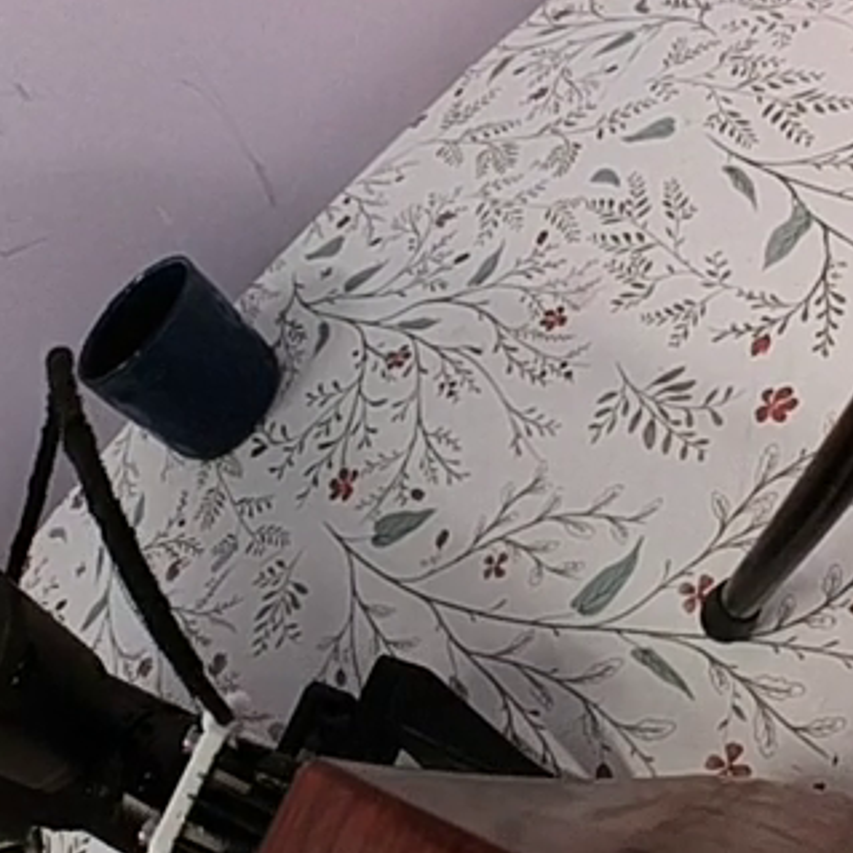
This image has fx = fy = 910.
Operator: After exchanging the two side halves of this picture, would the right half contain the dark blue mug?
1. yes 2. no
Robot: 1.
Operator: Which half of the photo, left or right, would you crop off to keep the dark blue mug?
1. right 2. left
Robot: 1.
